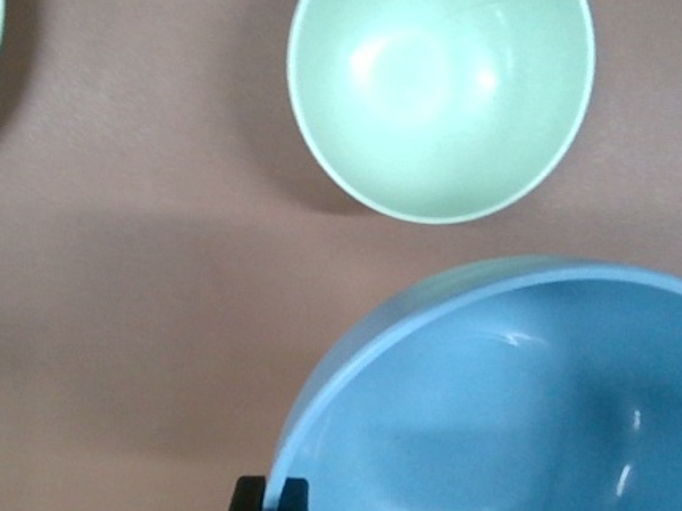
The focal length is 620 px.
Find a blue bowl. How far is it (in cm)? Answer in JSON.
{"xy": [563, 432], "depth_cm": 19.1}
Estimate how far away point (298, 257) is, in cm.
33.7
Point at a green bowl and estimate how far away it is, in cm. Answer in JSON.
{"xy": [440, 51], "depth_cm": 30.8}
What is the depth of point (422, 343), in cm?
17.8
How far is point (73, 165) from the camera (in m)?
0.318
